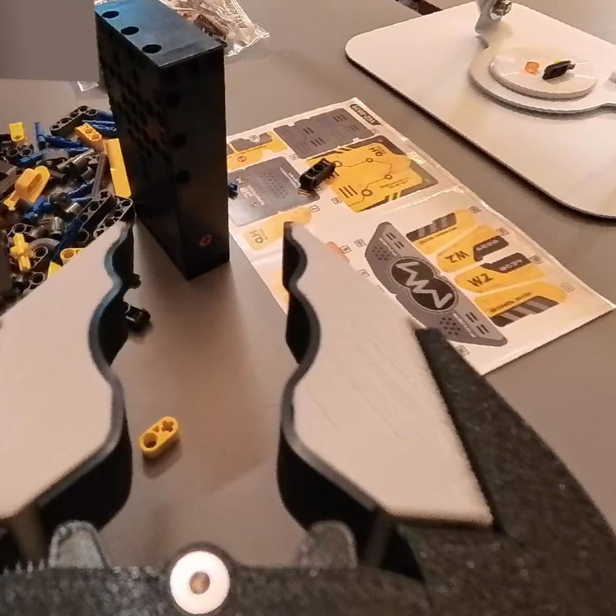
Between the spot at pixel (425, 120) and the spot at pixel (421, 429), the one lying at greater depth is the spot at pixel (425, 120).
From the look of it, the spot at pixel (502, 466) is 0.077m from the camera.
Looking through the camera, the spot at pixel (32, 489) is about 0.061m away.
From the lens, the spot at pixel (340, 143) is about 0.297m away.
The real-world distance between the spot at pixel (502, 466) and the spot at pixel (421, 429) is approximately 0.011m.
